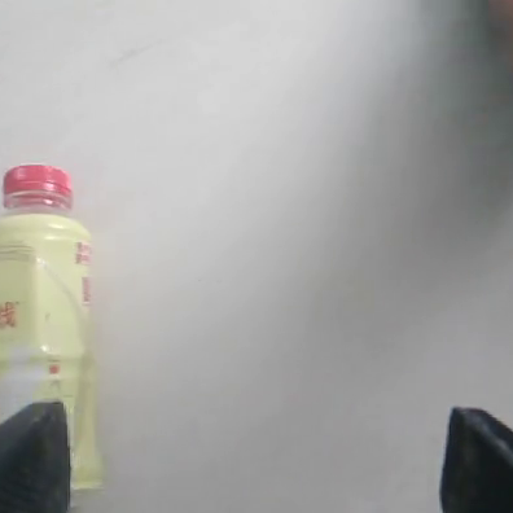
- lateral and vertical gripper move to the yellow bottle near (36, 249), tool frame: left 12.6 centimetres / down 3.7 centimetres
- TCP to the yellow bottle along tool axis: 24.2 centimetres
